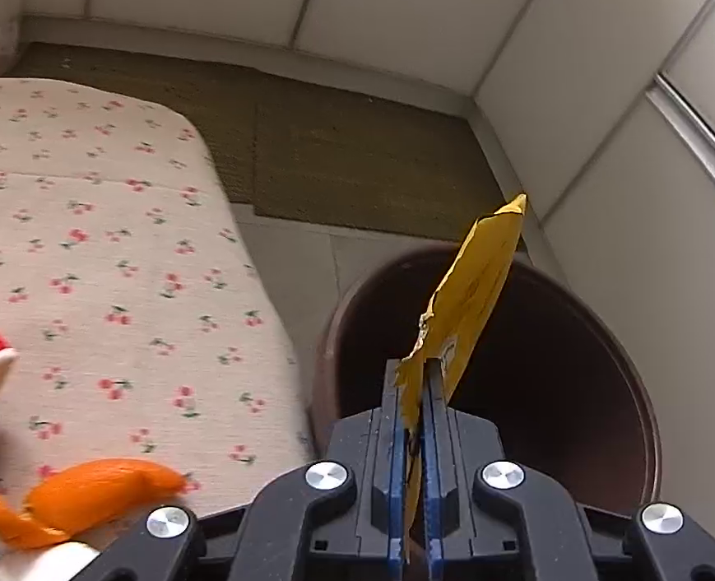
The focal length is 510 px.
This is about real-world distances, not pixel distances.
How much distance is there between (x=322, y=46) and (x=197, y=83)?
0.806 feet

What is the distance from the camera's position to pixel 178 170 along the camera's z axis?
359mm

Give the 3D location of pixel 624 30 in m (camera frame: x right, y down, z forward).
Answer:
(0.388, -0.380, 0.599)

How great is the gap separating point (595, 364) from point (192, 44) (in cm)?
85.3

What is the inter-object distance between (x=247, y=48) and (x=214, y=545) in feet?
3.095

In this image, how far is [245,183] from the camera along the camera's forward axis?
2.440 ft

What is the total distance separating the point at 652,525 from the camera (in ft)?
0.202

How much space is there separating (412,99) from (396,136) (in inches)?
4.65

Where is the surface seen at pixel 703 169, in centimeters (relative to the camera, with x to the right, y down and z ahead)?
(40.6, -13.9, 48.6)

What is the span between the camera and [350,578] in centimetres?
7.1

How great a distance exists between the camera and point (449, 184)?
0.915 metres

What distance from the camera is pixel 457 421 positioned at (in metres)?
0.097

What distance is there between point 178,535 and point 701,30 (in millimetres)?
709

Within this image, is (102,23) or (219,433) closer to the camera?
(219,433)

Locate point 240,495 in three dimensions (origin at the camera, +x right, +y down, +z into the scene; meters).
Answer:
(-0.062, 0.105, 0.243)

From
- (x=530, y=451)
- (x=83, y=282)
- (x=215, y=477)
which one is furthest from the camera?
(x=530, y=451)

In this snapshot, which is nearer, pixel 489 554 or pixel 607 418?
pixel 489 554

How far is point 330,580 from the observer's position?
2.81 inches

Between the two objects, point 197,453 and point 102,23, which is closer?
point 197,453

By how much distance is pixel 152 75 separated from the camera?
2.673ft

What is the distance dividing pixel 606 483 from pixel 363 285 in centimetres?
24.0

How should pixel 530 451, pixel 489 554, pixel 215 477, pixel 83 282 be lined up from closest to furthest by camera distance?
pixel 489 554 → pixel 215 477 → pixel 83 282 → pixel 530 451

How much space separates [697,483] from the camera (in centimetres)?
45.8
